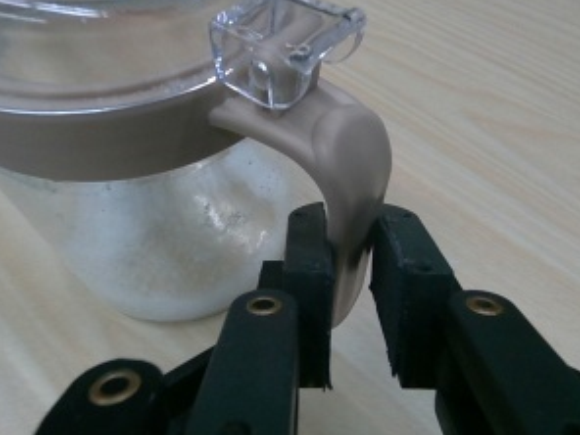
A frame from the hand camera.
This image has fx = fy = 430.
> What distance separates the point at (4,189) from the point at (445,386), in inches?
~6.7 in
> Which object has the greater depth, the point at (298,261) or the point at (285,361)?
The point at (298,261)
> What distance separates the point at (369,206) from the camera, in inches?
~3.5 in
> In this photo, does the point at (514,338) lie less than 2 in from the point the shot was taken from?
No
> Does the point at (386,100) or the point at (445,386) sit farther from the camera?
The point at (386,100)
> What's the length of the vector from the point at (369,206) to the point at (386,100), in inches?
~5.3 in
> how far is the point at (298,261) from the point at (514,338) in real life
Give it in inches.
~1.5 in
